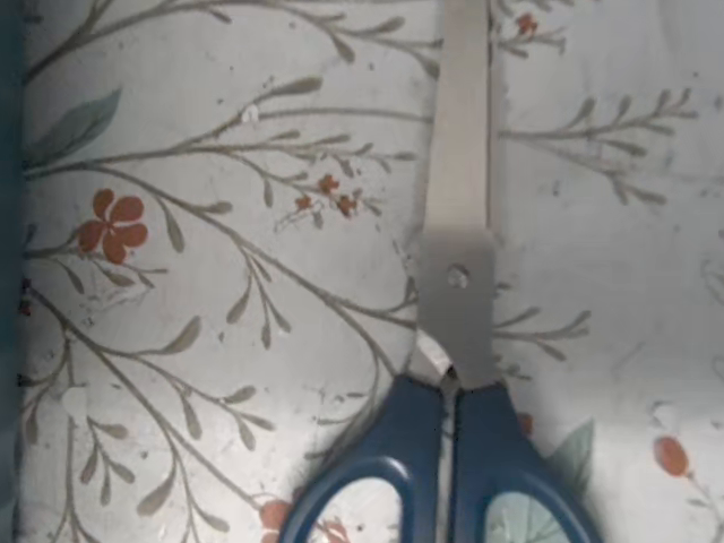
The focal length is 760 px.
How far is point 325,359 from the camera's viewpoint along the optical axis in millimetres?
168

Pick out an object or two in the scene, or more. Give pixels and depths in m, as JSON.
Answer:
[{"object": "blue-handled scissors", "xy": [455, 275], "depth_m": 0.162}]

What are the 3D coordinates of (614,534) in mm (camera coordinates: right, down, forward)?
(51, 51, 167)

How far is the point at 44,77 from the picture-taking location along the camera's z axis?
167mm

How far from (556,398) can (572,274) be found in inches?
0.97

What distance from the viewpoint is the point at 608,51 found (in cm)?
16.5

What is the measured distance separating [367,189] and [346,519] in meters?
0.068

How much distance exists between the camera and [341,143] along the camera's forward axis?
0.166m

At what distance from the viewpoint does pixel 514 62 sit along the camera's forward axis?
0.165 m

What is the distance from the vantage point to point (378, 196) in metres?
0.166

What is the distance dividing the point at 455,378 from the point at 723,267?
57 millimetres

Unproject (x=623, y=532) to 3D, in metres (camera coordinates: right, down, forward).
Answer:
(0.053, 0.051, 0.167)

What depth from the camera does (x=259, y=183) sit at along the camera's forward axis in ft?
0.547

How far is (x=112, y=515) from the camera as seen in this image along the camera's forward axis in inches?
6.66
